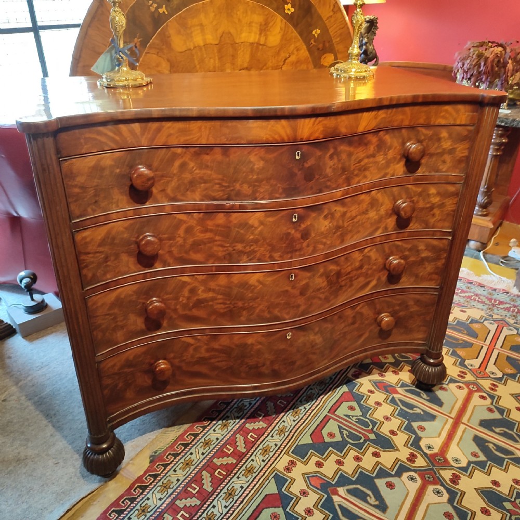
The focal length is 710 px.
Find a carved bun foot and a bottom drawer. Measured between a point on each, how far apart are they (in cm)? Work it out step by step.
Carved bun foot: at (103, 456), depth ~ 190.6 cm
Bottom drawer: at (262, 354), depth ~ 196.1 cm
Offset across the image ~ 50.3 cm
Depth offset = 196.1 - 190.6 = 5.5 cm
Total distance = sqrt(offset across the image**2 + depth offset**2) = sqrt(50.3**2 + 5.5**2) = 50.6 cm
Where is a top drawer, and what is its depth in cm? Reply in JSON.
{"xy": [258, 169], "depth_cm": 171.7}
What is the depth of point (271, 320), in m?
1.92
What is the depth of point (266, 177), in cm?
172.9
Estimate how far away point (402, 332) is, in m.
2.17
